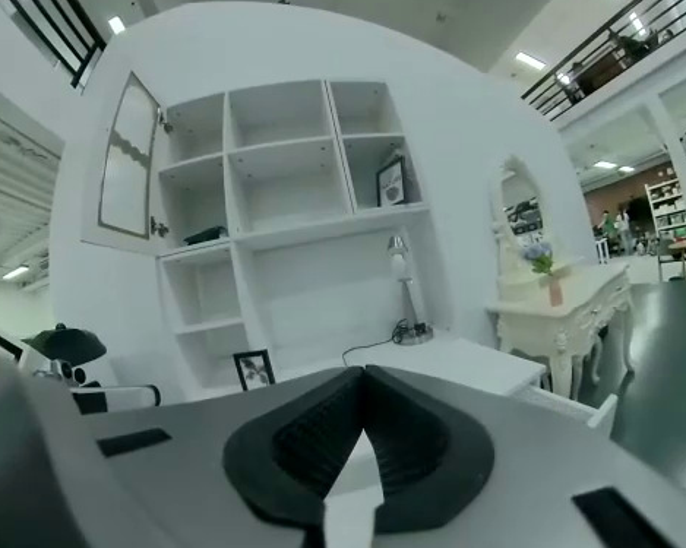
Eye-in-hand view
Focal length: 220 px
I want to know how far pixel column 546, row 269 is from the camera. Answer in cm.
67.3
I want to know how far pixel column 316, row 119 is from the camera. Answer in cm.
92.8
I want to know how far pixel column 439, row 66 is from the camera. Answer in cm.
105.4
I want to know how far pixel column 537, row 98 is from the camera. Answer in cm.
213.7
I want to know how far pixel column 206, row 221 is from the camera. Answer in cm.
84.6
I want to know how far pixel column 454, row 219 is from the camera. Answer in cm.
101.7
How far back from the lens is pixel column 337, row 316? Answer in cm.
92.8
